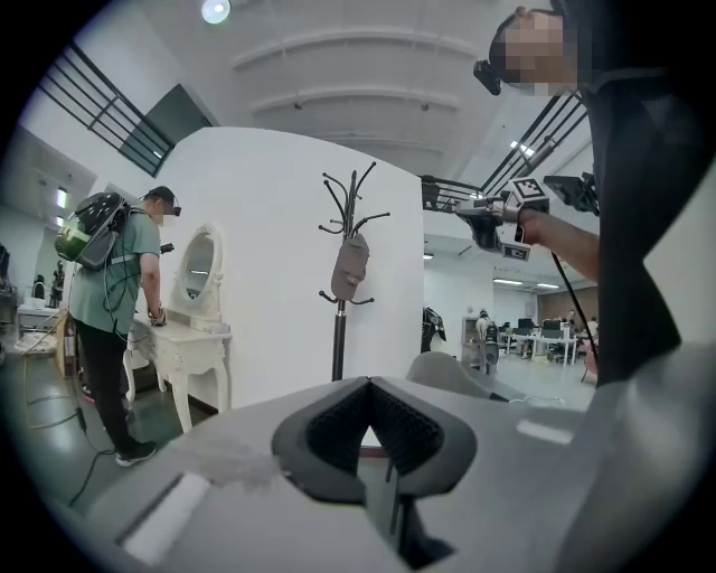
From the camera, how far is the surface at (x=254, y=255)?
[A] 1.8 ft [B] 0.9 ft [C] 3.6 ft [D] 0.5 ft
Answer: C
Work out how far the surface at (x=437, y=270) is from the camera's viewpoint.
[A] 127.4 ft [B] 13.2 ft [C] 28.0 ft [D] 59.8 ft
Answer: B
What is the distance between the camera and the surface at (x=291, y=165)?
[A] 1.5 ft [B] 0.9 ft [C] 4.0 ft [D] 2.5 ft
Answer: C
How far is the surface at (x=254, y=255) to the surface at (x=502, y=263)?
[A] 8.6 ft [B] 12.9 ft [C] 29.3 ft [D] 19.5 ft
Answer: D
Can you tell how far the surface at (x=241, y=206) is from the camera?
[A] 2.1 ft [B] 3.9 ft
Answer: B
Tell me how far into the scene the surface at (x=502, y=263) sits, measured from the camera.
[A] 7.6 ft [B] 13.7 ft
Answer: B
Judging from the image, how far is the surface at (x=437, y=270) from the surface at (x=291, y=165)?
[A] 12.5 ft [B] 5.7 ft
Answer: A
